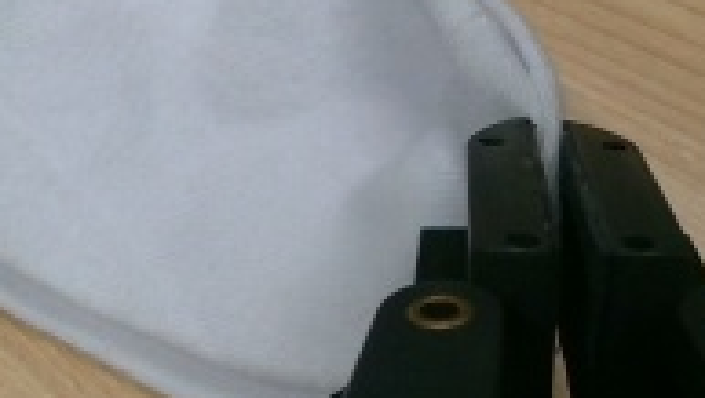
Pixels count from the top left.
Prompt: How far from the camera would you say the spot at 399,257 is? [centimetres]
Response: 11.0

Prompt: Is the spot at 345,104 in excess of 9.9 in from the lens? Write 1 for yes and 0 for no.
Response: 0

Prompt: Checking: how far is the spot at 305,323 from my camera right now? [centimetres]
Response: 11.2

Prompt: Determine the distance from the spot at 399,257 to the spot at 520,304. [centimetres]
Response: 3.6

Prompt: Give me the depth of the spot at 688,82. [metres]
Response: 0.141

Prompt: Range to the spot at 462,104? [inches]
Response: 4.8

